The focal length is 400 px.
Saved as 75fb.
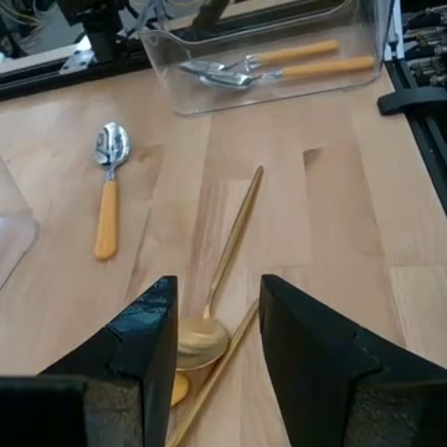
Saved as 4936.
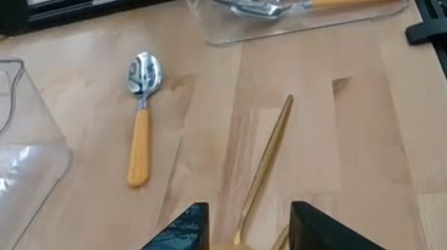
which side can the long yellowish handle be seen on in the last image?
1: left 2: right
1
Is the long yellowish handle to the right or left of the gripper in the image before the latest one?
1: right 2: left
2
